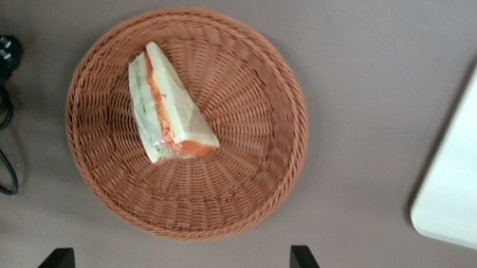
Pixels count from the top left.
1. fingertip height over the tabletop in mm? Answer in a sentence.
I'd estimate 327 mm.
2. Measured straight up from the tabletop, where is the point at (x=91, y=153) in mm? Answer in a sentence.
It's 39 mm up.
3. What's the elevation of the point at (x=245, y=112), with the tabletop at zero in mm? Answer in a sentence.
Its height is 16 mm.
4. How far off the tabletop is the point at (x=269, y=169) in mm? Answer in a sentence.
It's 28 mm up.
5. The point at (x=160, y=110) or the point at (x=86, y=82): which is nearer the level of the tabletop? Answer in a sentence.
It's the point at (x=86, y=82).
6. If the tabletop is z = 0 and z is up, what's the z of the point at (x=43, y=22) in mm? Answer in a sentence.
Its height is 0 mm.
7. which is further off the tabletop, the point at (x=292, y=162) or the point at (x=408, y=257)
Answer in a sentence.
It's the point at (x=292, y=162).
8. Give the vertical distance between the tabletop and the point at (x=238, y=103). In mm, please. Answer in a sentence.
Its height is 16 mm.
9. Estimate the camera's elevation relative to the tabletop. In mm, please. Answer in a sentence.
It's 466 mm up.
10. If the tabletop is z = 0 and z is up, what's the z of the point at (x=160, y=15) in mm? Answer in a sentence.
Its height is 50 mm.
